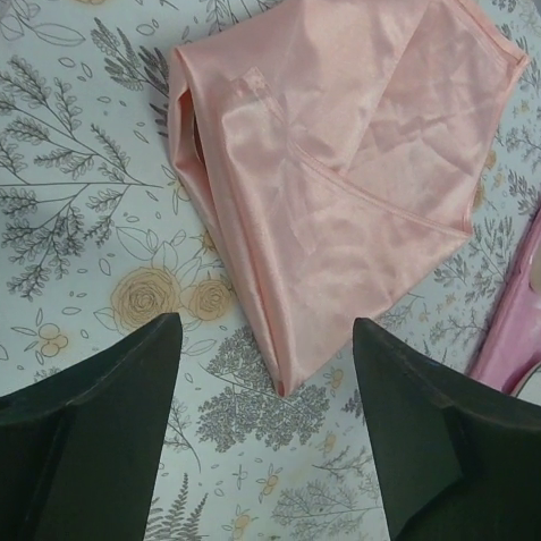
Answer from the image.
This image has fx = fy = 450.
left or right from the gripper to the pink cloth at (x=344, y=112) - right
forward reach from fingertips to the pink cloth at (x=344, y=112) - 190 mm
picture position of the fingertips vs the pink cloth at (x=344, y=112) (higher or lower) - lower
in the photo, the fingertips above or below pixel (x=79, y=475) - above
